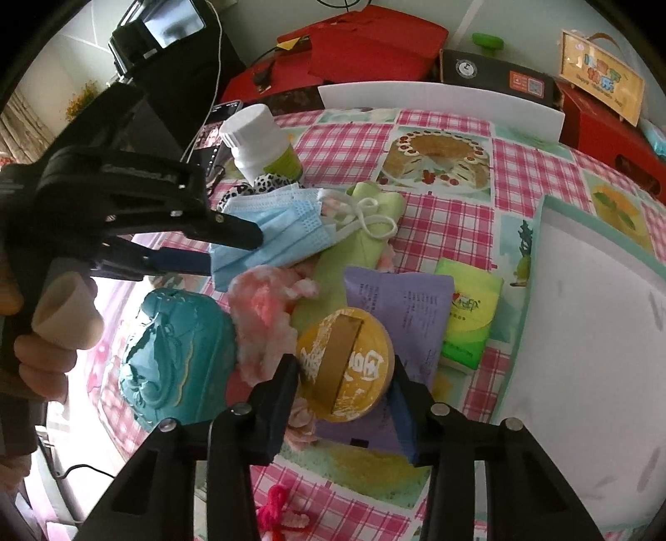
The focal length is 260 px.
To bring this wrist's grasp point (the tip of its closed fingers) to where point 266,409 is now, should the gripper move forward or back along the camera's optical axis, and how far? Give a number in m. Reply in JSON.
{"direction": "back", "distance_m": 0.051}

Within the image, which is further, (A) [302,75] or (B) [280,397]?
(A) [302,75]

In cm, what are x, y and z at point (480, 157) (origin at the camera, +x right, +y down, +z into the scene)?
(15.4, -14.8, 21.7)

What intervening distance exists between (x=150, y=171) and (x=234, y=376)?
0.361ft

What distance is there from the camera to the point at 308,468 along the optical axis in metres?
0.143

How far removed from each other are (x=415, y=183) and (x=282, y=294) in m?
0.172

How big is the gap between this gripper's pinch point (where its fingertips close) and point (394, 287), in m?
0.050

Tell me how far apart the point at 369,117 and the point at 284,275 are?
28.4 centimetres

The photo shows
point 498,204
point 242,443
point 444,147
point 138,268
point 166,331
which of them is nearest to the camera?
point 242,443

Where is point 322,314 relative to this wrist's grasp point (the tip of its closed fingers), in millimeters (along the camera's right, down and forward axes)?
(-10, -24, 24)

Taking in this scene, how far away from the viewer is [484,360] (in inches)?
5.62

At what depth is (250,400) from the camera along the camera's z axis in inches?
3.33

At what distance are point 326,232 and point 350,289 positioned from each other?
0.036 m

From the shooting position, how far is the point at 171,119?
0.419m

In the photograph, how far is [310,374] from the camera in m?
0.111

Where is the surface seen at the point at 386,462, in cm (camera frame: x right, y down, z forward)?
(3.1, 10.6, 13.3)

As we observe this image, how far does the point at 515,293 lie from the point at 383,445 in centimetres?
13.8

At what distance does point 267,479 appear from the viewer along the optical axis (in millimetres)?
144

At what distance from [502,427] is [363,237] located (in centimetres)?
14.3

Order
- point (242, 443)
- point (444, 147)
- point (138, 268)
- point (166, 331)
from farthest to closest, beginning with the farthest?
point (444, 147) → point (138, 268) → point (166, 331) → point (242, 443)

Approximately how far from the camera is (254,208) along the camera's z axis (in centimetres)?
16.5

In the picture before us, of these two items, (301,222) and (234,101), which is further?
(234,101)

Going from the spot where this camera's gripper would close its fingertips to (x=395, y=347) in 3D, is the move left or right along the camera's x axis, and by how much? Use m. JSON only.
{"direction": "right", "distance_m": 0.029}

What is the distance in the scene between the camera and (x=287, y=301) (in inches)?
5.63

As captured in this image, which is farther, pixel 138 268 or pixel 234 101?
pixel 234 101

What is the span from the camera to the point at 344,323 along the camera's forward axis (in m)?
0.112

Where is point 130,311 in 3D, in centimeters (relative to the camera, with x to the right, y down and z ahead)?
(-26.9, 2.3, 25.2)
